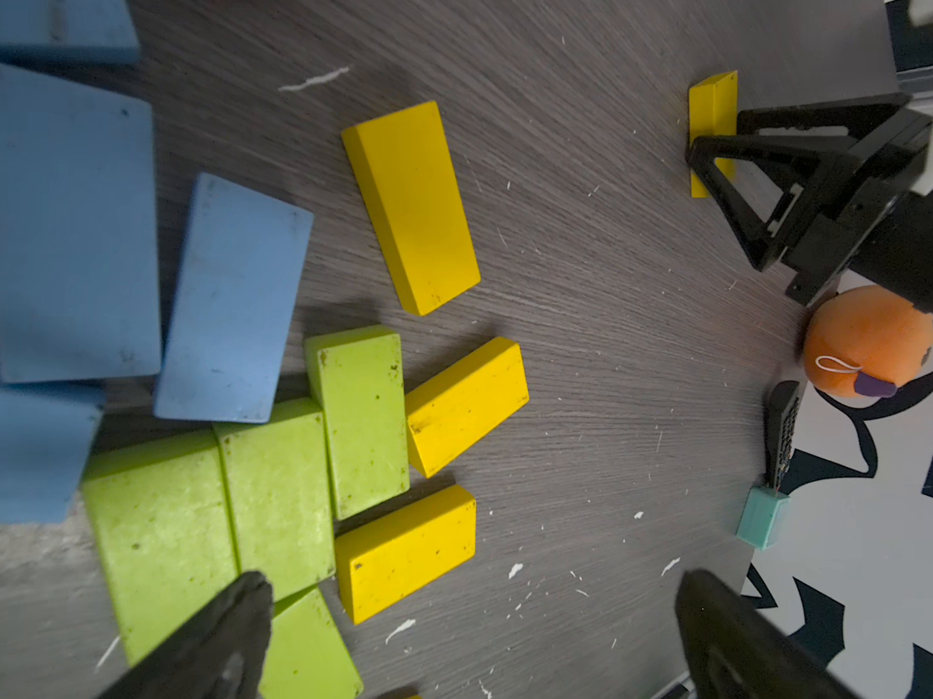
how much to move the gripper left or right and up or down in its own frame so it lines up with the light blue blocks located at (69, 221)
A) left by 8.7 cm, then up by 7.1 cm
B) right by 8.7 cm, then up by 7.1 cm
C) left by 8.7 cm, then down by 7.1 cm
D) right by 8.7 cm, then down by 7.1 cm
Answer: A) left by 8.7 cm, then up by 7.1 cm
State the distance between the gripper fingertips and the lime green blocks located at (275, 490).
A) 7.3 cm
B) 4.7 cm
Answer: A) 7.3 cm
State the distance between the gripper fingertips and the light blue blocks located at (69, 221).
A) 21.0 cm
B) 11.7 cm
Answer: B) 11.7 cm
